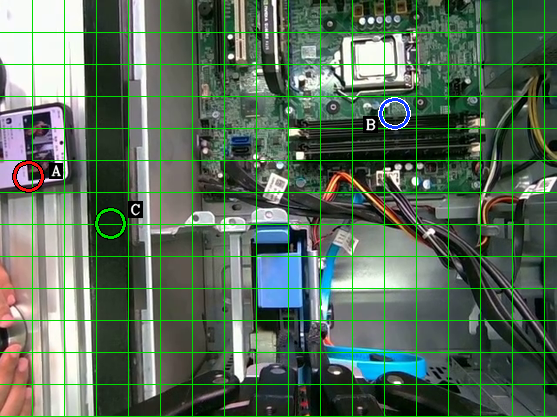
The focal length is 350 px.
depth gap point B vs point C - 142 mm
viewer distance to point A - 333 mm
